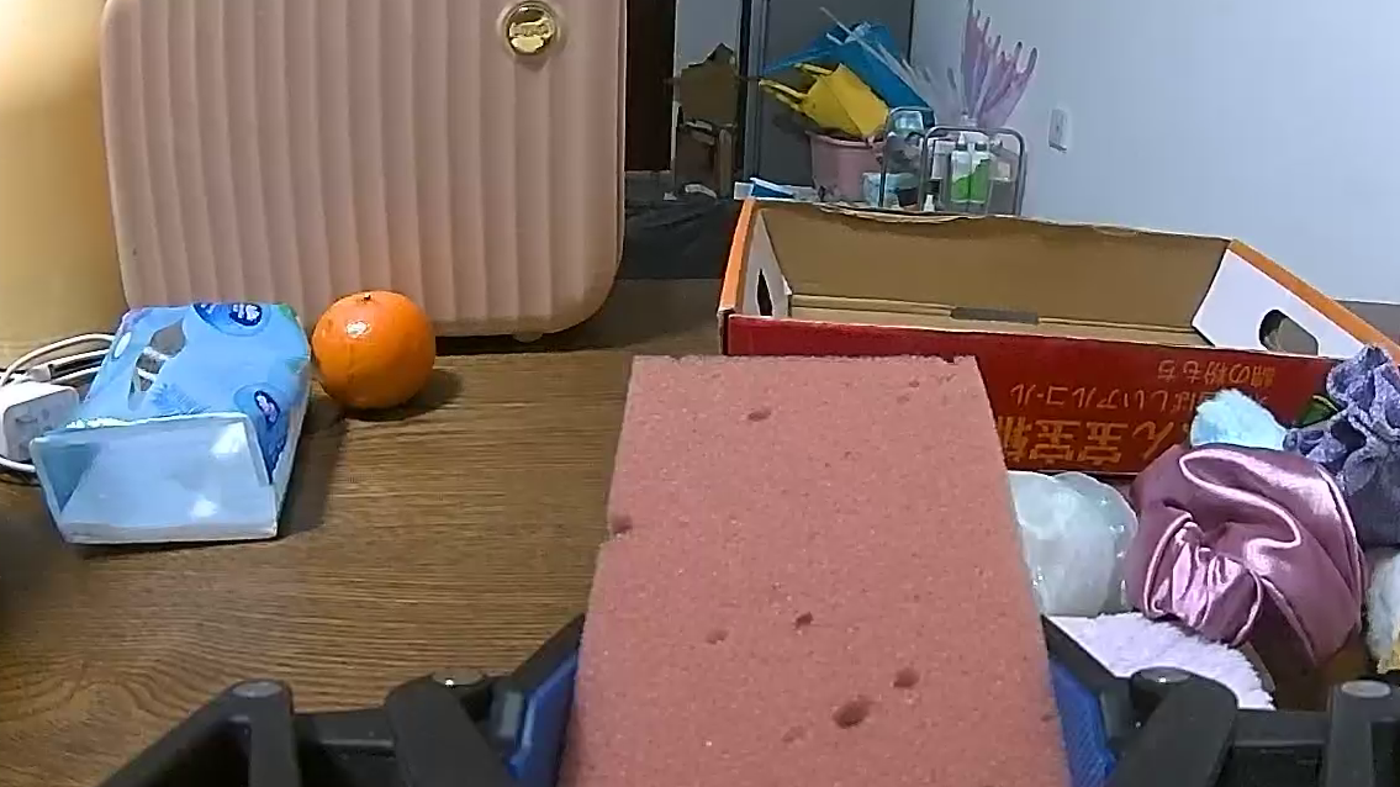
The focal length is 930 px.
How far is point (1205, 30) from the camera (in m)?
1.32
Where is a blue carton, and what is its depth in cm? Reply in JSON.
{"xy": [179, 444], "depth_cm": 27.9}
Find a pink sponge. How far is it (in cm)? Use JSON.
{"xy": [809, 690], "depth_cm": 11.7}
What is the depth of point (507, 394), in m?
0.43
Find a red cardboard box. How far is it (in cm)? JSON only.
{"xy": [1015, 300], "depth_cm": 58.0}
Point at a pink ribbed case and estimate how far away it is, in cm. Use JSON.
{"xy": [329, 121], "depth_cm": 40.5}
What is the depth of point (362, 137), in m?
0.41
